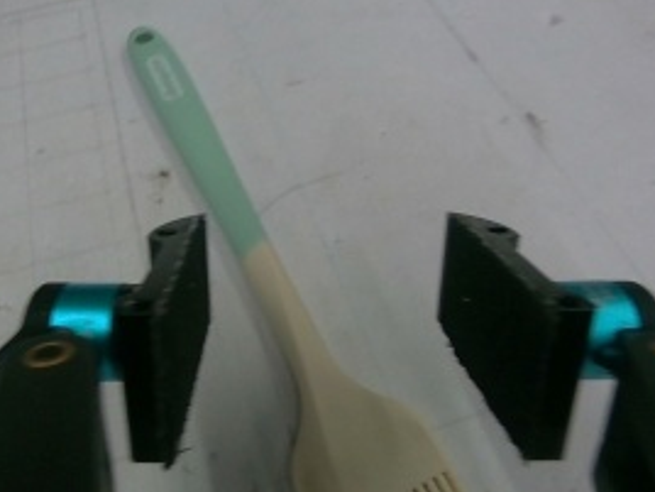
(1) Relative to the green handle at (174, 99), is the camera's pointing error a leftward one?
Solution: No
(2) If the image were rotated 180 degrees, which side of the green handle at (174, 99) would the brush at (372, 480) be on, left or right?
Solution: Left
(3) If I tell someone to run a cable straight from the camera to one object, which needs more cable, the green handle at (174, 99) or the brush at (372, 480)?
Solution: The green handle
(4) If objects in the photo were listed from top to bottom, which of the brush at (372, 480) or the green handle at (174, 99) would come later?
Solution: The brush
